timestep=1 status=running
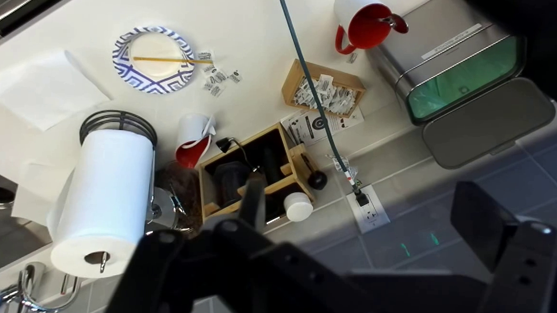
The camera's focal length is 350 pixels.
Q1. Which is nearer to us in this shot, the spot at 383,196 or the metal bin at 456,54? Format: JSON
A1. {"estimate": "metal bin at 456,54"}

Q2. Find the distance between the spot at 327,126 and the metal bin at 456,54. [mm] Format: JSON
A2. {"estimate_mm": 281}

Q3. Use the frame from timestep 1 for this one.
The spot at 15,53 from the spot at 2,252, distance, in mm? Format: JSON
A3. {"estimate_mm": 1038}

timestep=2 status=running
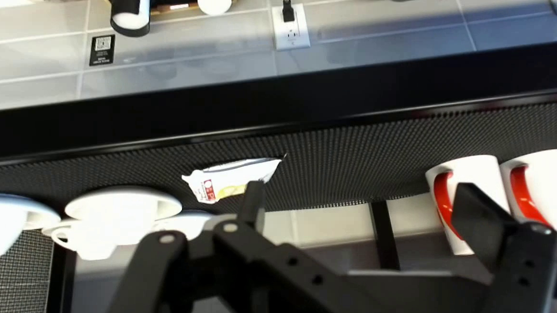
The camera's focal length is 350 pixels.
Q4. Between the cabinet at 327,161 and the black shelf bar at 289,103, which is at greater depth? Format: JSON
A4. {"estimate": "cabinet"}

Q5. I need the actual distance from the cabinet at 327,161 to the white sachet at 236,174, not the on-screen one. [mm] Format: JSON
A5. {"estimate_mm": 99}

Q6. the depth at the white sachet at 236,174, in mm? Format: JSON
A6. {"estimate_mm": 334}

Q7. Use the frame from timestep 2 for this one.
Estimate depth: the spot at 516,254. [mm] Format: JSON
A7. {"estimate_mm": 92}

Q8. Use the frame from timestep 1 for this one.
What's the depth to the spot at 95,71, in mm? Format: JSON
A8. {"estimate_mm": 728}

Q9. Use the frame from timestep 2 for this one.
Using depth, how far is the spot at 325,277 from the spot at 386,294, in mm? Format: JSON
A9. {"estimate_mm": 17}

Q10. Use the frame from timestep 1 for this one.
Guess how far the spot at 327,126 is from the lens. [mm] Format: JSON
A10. {"estimate_mm": 738}

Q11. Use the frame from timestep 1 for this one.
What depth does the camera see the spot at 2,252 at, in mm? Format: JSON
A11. {"estimate_mm": 1362}

